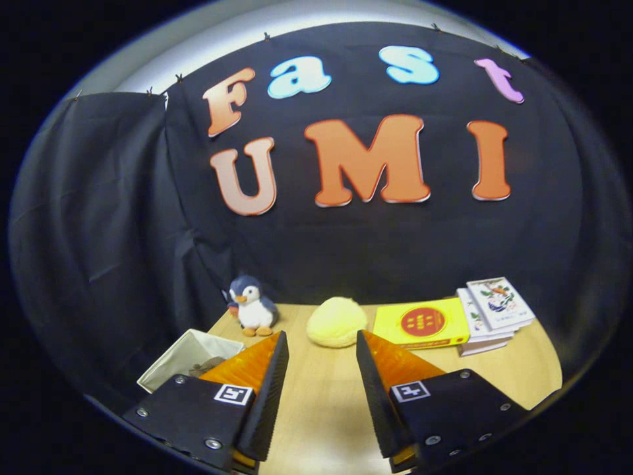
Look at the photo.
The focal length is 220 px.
Operator: When you look at this picture and think about how far things are from the camera, which would you say is nearer, the yellow book at pixel <421, 322> or the point at <291, 217>?
Robot: yellow book at pixel <421, 322>
Operator: Camera-to-open white storage box at pixel <186, 356> range? Answer in centimetres. Digits only.
Robot: 41.9
Operator: Tell me how far into the scene the point at <211, 238> sits, measured from the camera. Answer in centimetres. Digits only.
Robot: 100.5
Operator: The plush penguin at pixel <251, 305> vs the yellow cushion at pixel <336, 321>: is the first one nearer the camera?
Robot: no
